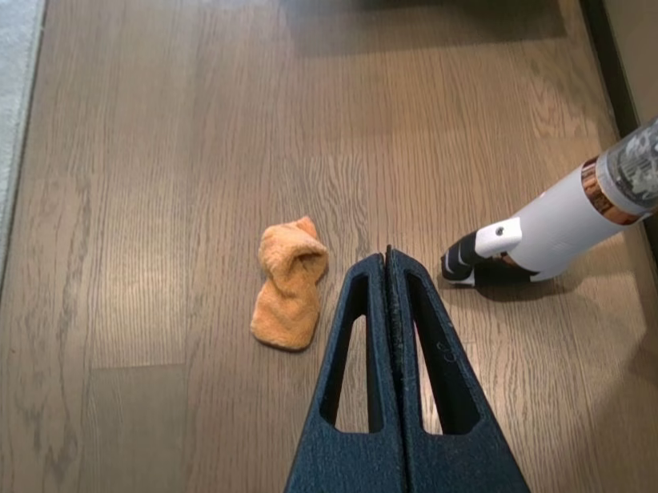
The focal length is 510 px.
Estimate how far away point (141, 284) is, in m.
0.712
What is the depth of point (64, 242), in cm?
73.8
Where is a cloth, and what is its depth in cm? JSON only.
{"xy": [289, 283], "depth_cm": 64.4}
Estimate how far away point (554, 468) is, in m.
0.612
